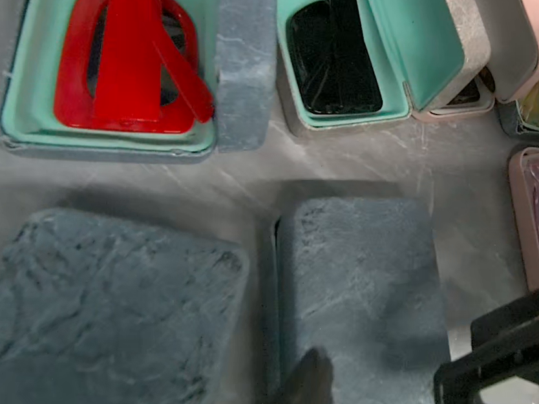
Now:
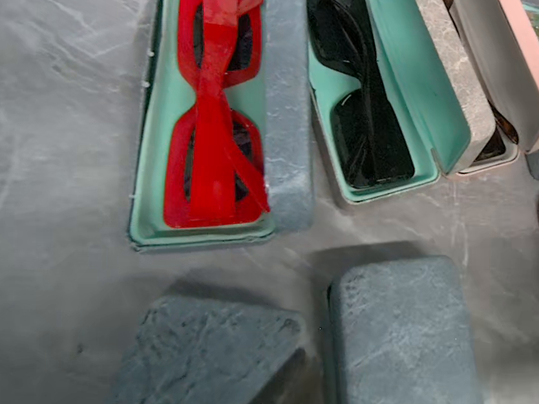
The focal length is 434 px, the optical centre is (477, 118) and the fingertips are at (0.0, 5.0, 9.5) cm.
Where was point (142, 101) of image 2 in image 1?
out of view
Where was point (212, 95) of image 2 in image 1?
out of view
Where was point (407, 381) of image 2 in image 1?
[369, 335]
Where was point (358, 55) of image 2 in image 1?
out of view
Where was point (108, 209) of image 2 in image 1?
out of view
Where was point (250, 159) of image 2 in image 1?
[183, 54]
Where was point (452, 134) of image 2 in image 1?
[432, 65]
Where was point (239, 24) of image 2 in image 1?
out of view
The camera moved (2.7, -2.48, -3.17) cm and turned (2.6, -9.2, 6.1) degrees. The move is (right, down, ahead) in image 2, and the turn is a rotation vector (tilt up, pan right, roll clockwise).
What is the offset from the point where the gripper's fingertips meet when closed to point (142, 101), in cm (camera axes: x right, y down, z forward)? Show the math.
In image 1: out of view, so can't triangulate
Estimated depth ≈ 22.4 cm
Right of the camera = (x - centre x) × depth / focal length = (142 - 477) × 22.4 / 434 = -17.3 cm
Down from the camera = (y - centre y) × depth / focal length = (101 - 118) × 22.4 / 434 = -0.9 cm
Offset = (right, down, depth) - fingertips = (-17.3, -0.9, 22.4) - (0.0, 5.0, 9.5) = (-17.3, -5.9, 12.9) cm
Between the fingers? no
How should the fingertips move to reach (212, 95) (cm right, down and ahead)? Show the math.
In image 1: out of view, so can't triangulate
Estimated depth ≈ 22.6 cm
Right of the camera = (x - centre x) × depth / focal length = (212 - 477) × 22.6 / 434 = -13.8 cm
Down from the camera = (y - centre y) × depth / focal length = (95 - 118) × 22.6 / 434 = -1.2 cm
Offset = (right, down, depth) - fingertips = (-13.8, -1.2, 22.6) - (0.0, 5.0, 9.5) = (-13.8, -6.2, 13.1) cm
Between the fingers? no
